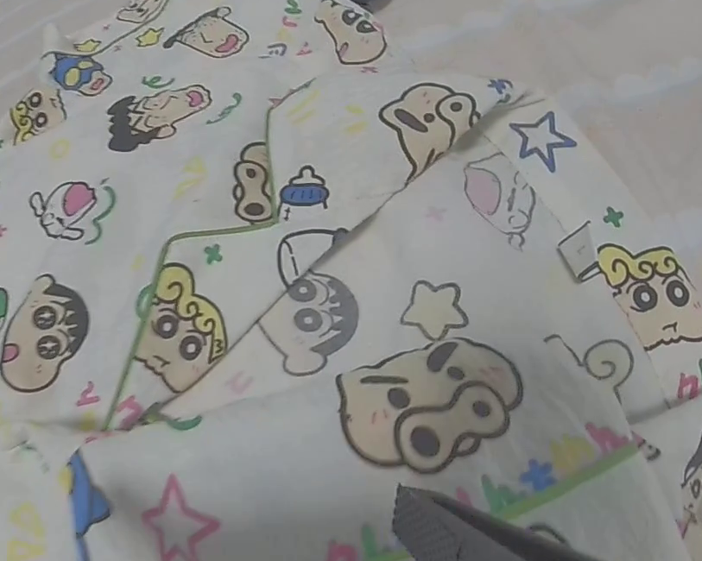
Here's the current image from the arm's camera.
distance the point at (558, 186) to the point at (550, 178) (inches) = 0.2
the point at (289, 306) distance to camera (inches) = 6.6
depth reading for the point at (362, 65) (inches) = 8.1
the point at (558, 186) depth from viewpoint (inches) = 7.3
